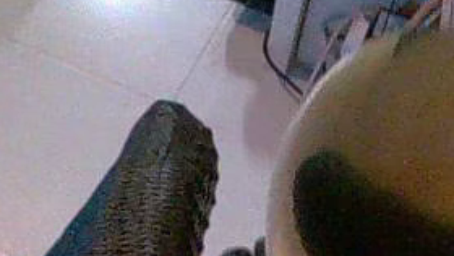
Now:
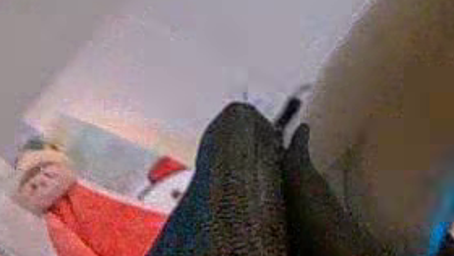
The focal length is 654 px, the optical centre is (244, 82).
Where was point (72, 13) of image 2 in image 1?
out of view
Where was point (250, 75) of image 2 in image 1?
out of view
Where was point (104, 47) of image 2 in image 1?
out of view
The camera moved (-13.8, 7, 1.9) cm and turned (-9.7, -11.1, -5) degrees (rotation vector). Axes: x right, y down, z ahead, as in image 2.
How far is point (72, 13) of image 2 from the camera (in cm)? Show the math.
Same point in image 1: out of view, so can't triangulate
Depth ≈ 92.0 cm
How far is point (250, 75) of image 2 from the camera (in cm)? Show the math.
Same point in image 1: out of view, so can't triangulate
Depth ≈ 85.3 cm
